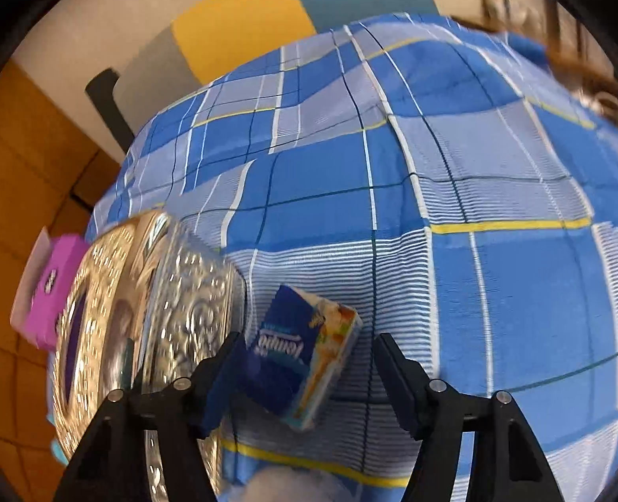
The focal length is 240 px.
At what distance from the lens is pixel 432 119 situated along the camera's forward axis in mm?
211

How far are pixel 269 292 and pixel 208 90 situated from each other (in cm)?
53.6

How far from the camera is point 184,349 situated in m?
0.104

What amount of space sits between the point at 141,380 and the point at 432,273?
16.7cm

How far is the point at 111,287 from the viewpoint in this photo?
0.086 metres

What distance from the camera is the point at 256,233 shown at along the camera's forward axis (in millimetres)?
209

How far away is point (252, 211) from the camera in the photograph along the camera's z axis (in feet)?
0.739

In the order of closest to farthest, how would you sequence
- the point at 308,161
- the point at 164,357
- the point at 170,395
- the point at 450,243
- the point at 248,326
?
1. the point at 170,395
2. the point at 164,357
3. the point at 450,243
4. the point at 248,326
5. the point at 308,161

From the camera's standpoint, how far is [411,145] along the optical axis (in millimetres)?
197

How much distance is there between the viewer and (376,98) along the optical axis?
0.272 metres

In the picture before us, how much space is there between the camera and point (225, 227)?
22.2 centimetres

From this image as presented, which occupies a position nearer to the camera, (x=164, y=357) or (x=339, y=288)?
(x=164, y=357)

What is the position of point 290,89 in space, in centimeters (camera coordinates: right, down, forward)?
(-3.4, -31.1, 39.3)

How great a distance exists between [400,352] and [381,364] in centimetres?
1.1

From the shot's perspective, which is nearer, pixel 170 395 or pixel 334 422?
pixel 170 395

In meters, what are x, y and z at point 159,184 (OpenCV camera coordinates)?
(-0.286, -0.134, 0.395)

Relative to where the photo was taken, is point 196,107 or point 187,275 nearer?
point 187,275

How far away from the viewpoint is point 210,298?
134 millimetres

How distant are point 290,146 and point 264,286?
8.71 inches

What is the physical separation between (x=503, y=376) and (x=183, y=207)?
1.119ft

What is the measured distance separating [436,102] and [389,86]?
2.99 inches

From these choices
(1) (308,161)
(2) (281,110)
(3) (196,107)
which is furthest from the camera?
(3) (196,107)

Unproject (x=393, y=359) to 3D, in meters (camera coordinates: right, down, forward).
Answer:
(0.034, 0.043, 0.087)
